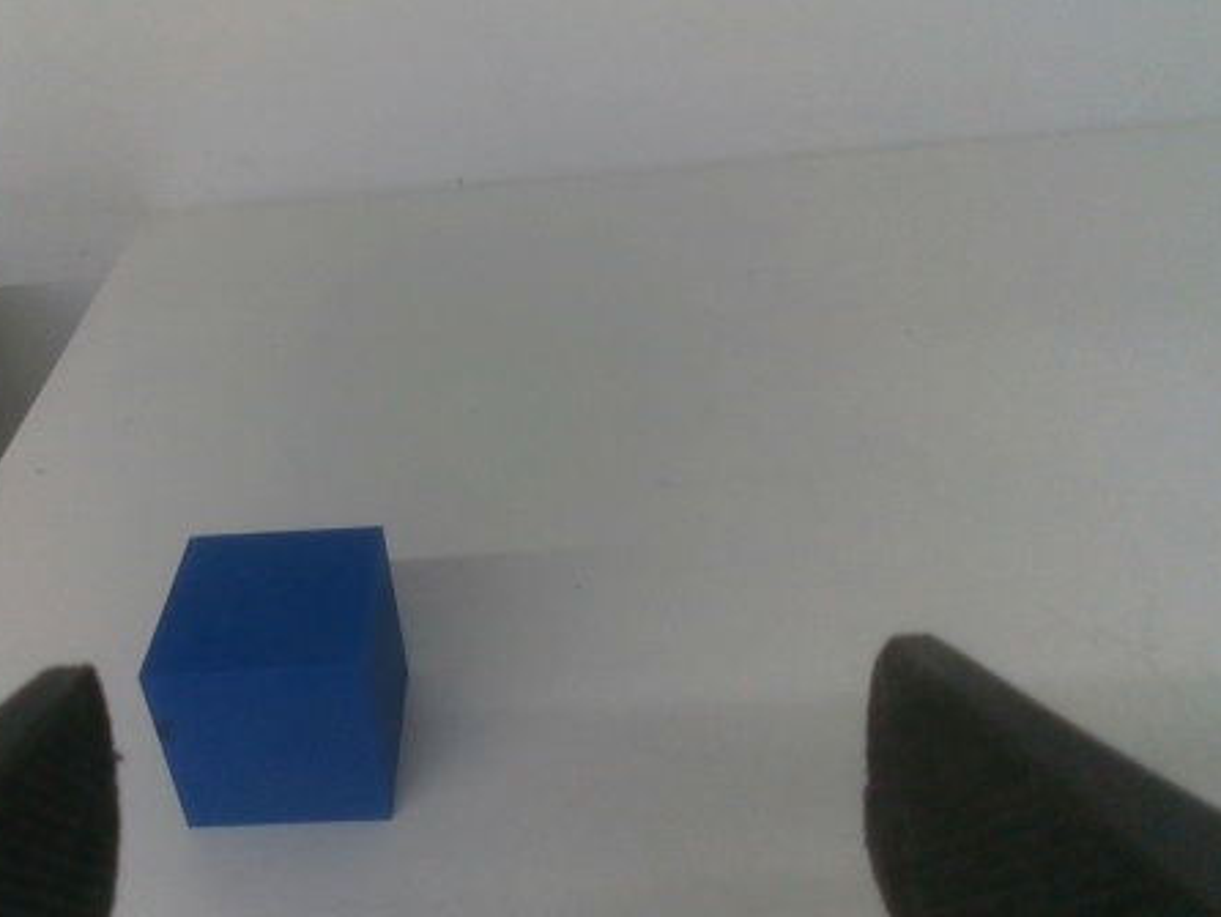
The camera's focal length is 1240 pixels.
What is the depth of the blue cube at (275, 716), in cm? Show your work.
Real span ≈ 6.3 cm
Opposite edges: (268, 535), (279, 819)
Span in the image = √((279 - 268)² + (819 - 535)²) = 284 px
Depth = focal length · real span / span in the image = 1240 · 6.3 / 284 = 27.5 cm
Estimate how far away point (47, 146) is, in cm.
59.8
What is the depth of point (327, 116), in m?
0.588
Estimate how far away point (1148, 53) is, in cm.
56.7
